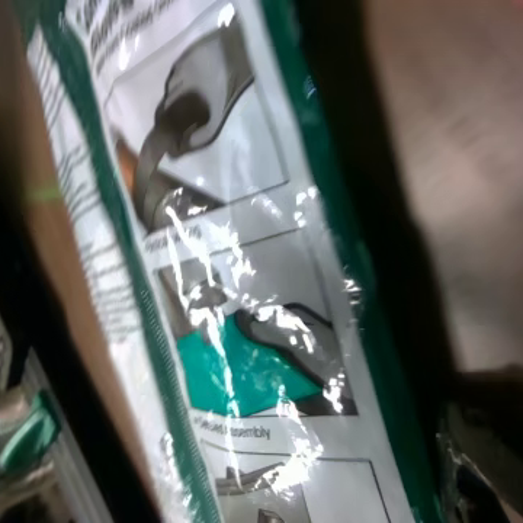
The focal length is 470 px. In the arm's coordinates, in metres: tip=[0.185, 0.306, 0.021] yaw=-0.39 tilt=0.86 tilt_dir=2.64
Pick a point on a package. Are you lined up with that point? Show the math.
Package: pixel (217, 375)
Where the gripper would land if it went straight down: (269, 393)
Error right in the image ≈ -0.017 m
Error up in the image ≈ -0.004 m
Image right, in the arm's axes = (cos(yaw), sin(yaw)) = (cos(-0.39), sin(-0.39)) = (0.925, -0.380)
Image up, in the arm's axes = (-sin(yaw), cos(yaw)) = (0.380, 0.925)
Move = error right * image right + error up * image up = -0.017 * (0.925, -0.380) + (-0.004) * (0.380, 0.925) = (-0.017, 0.003) m
Goal = tip + move = (0.185, 0.306) + (-0.017, 0.003) = (0.168, 0.309) m
Distance to move = sqrt((-0.017)^2 + 0.003^2) = 0.017 m
Lined up (within 0.02 m)? 0.017 < 0.02, so yes
